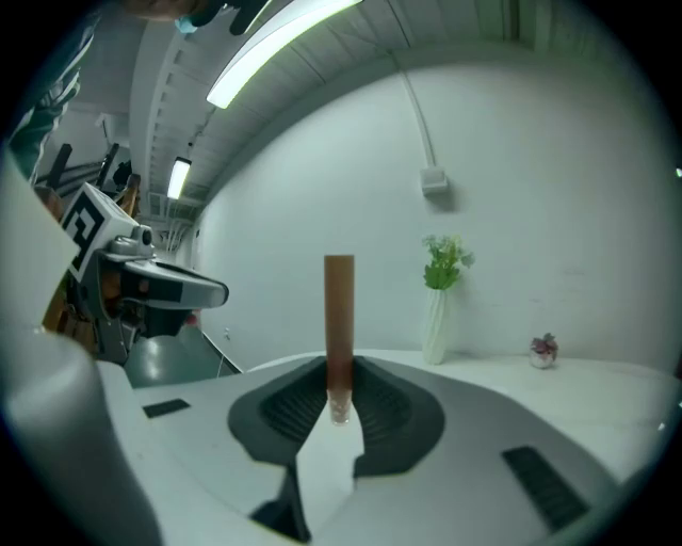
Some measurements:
**Question:** I need to know: is the spot at pixel (404,156) nearer the camera than the slim brown makeup tube seen at (338,321) is?
**Answer:** No.

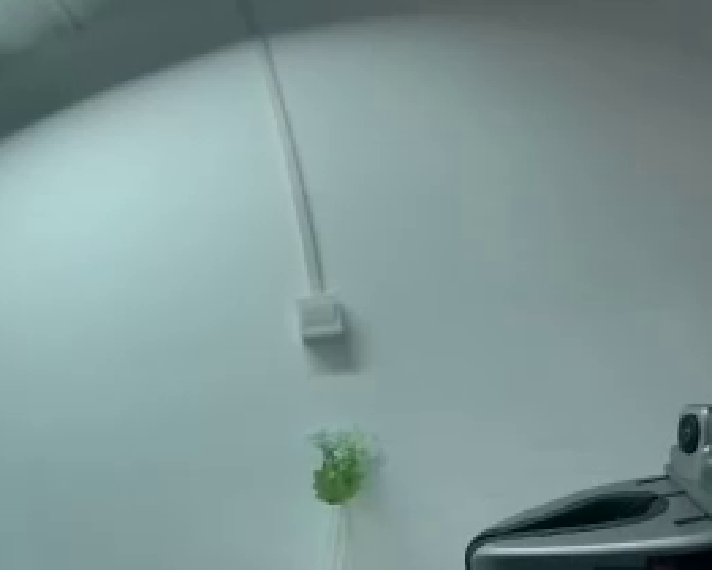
**Question:** I need to know: is the vase seen at (341,563) nearer the camera than the spot at pixel (493,90) is?
**Answer:** Yes.

